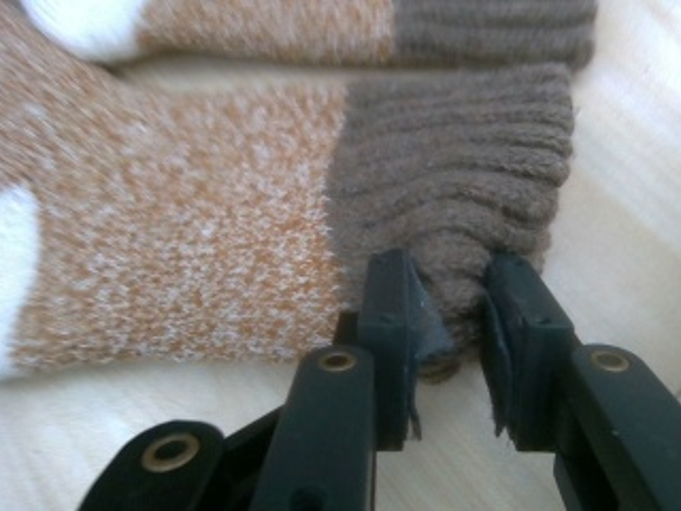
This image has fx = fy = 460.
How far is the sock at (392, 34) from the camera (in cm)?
13.9
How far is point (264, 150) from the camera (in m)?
0.121
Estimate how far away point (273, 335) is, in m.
0.099
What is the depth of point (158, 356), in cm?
9.8
